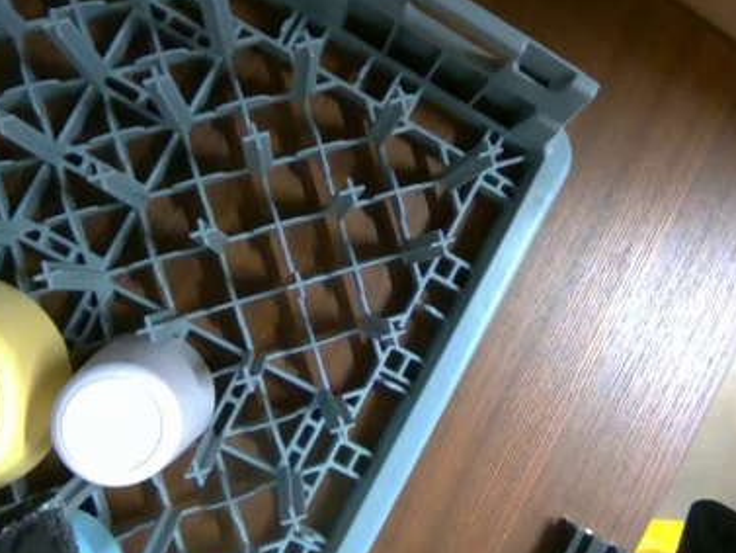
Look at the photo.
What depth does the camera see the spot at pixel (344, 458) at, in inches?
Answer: roughly 15.6 in
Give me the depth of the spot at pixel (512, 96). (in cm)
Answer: roughly 37.1 cm
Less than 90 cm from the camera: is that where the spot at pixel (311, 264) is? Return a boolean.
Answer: true
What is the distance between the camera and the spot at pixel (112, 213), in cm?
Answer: roughly 37.9 cm
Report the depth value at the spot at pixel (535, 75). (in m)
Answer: roughly 0.342 m
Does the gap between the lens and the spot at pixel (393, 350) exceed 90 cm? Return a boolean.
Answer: false
